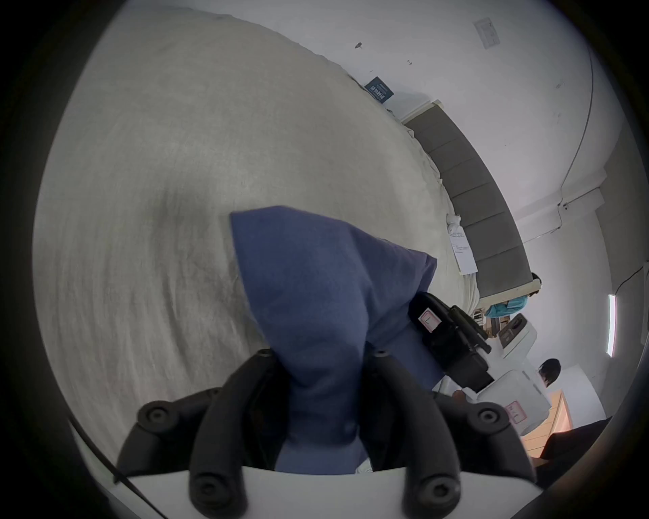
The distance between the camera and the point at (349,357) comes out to 3.4 in.
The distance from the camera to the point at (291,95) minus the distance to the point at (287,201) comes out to 2.2 in.
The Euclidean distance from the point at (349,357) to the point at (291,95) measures 12.4 in.
